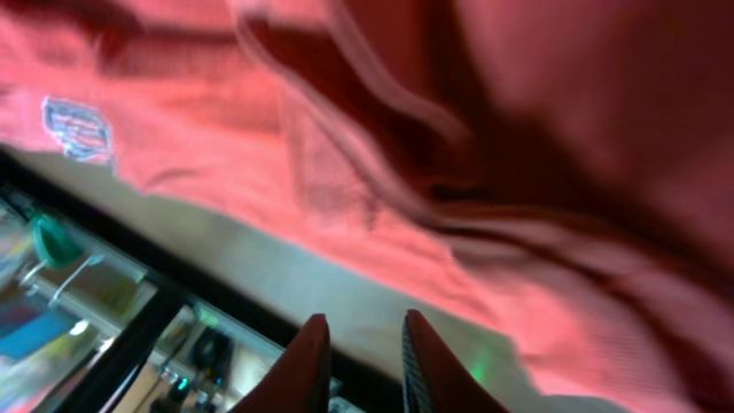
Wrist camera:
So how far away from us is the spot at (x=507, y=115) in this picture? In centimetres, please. I'd estimate 6.3 cm.
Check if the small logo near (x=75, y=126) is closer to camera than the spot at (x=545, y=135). No
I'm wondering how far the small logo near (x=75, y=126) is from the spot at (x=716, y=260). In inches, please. Around 8.2 in.
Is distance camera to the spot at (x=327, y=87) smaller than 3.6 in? Yes
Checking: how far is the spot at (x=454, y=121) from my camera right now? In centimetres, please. Somewhere near 6.4 cm.
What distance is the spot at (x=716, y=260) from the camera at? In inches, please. About 2.5 in from the camera.
